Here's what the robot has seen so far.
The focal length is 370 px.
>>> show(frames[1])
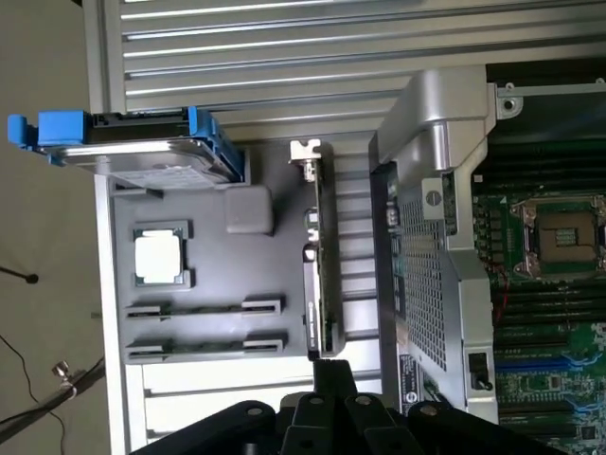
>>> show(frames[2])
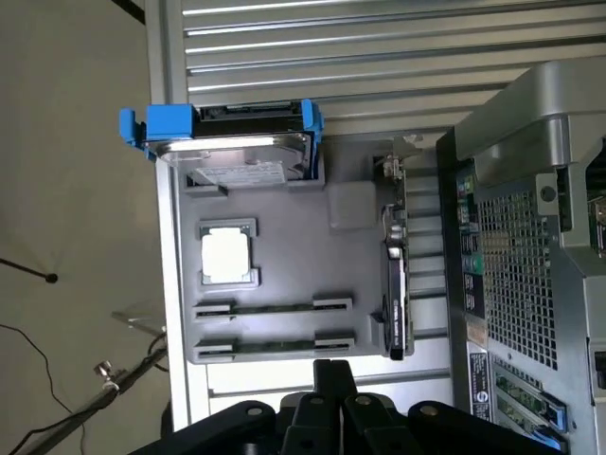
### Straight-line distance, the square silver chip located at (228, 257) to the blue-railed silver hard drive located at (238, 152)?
It comes to 0.138 meters.

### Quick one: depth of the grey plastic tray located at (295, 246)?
Its depth is about 0.360 meters.

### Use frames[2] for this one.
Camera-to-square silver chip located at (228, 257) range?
Roughly 0.347 meters.

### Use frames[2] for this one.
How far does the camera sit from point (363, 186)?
I'd say 0.223 meters.

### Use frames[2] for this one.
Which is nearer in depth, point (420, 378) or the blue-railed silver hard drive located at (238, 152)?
The blue-railed silver hard drive located at (238, 152) is in front.

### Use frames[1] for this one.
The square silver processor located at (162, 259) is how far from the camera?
The depth is 0.350 meters.

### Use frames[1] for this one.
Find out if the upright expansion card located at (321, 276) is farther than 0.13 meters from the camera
Yes.

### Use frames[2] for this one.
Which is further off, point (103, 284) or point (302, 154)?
That's point (103, 284).

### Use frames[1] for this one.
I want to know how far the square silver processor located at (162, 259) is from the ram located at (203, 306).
Around 0.060 meters.

